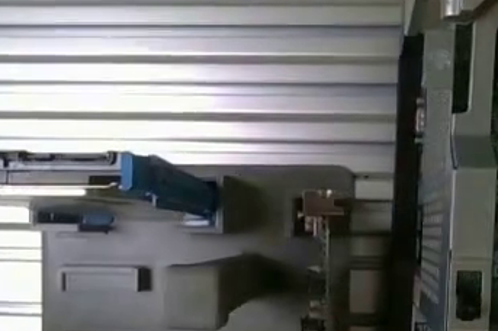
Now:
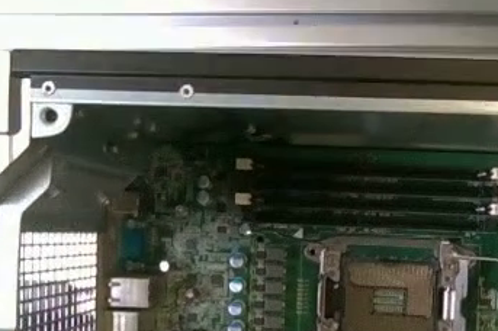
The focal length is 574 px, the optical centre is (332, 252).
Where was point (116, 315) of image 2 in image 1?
hidden
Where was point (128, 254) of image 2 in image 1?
hidden
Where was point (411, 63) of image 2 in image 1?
out of view
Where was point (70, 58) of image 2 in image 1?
out of view
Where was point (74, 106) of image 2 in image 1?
out of view
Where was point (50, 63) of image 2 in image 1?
out of view
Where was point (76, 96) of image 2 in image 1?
out of view
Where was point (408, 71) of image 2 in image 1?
out of view
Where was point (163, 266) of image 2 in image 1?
hidden
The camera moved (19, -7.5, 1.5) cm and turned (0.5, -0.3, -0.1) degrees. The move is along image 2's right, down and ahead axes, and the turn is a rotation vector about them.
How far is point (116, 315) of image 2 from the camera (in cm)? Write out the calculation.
In image 1: hidden, so can't triangulate
Depth by eye ≈ 33.0 cm
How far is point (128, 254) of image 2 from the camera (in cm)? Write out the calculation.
In image 1: hidden, so can't triangulate
Depth by eye ≈ 35.0 cm
